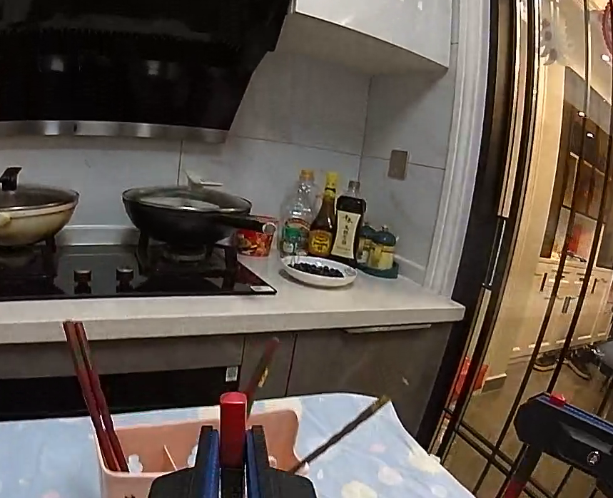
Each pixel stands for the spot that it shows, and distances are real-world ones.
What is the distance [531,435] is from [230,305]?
0.763 m

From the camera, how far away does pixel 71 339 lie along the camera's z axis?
0.951 feet

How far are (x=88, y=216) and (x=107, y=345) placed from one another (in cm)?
60.3

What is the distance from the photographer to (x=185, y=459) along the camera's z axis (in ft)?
1.134

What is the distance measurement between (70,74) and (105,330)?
0.696 meters

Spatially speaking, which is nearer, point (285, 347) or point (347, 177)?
point (285, 347)

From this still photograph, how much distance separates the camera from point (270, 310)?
35.05 inches

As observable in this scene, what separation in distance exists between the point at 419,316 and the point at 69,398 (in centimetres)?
83.8

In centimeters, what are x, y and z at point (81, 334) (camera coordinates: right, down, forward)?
(-16.8, 6.1, 29.5)

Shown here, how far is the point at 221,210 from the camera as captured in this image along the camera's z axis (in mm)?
964

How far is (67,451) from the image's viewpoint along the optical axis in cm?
42.5

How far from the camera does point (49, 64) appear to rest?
0.902 meters

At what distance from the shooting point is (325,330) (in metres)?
0.959

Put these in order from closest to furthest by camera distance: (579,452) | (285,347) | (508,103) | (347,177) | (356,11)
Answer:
(579,452), (285,347), (356,11), (508,103), (347,177)

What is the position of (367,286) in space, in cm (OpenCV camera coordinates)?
(16.6, 9.8, 118.9)

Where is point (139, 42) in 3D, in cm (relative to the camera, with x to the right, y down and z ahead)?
(-37.8, -52.3, 94.0)

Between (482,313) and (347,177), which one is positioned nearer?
(482,313)

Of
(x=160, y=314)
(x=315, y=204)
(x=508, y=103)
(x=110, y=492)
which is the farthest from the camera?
(x=315, y=204)

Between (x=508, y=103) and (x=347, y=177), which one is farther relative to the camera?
(x=347, y=177)

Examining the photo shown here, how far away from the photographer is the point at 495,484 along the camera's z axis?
3.536 feet

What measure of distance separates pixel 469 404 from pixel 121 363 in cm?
100.1

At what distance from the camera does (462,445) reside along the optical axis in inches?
46.91

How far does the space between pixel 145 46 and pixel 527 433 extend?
1107 millimetres
